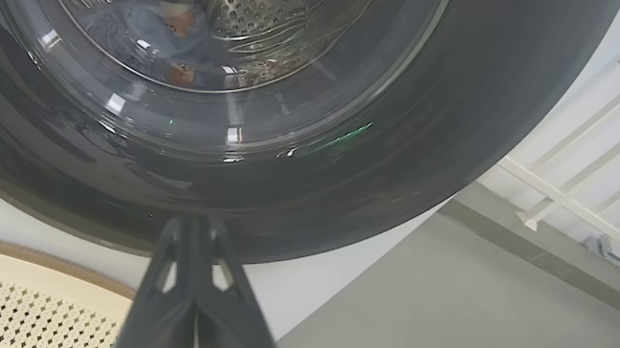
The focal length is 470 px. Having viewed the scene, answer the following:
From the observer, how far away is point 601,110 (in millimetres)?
1271

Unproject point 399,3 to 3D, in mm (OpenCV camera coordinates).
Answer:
(60, -116, 330)

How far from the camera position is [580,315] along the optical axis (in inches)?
58.47

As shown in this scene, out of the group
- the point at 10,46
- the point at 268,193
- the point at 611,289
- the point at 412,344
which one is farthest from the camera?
the point at 611,289

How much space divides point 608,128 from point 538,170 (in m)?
0.185

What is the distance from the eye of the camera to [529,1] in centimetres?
30.7

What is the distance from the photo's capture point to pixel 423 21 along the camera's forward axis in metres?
0.322

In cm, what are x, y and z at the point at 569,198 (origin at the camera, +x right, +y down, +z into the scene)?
(66.8, 6.0, 139.2)

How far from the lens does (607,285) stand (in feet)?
4.896

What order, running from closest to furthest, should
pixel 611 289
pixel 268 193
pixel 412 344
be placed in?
pixel 268 193 → pixel 412 344 → pixel 611 289

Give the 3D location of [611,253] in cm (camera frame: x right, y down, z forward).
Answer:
(84.8, 22.5, 154.3)

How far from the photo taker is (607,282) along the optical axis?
1.494 meters

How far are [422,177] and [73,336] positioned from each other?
373 millimetres

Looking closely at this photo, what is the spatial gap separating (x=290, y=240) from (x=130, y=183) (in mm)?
136

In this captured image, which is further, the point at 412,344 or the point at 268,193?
the point at 412,344

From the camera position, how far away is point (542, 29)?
315mm

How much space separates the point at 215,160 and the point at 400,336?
697mm

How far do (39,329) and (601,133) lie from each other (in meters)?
1.340

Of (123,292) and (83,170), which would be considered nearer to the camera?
(83,170)

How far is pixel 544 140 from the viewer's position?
1.295 metres

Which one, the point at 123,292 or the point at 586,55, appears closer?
the point at 586,55

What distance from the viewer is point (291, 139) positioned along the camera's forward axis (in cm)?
37.4

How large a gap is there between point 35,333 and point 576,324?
1.419 metres
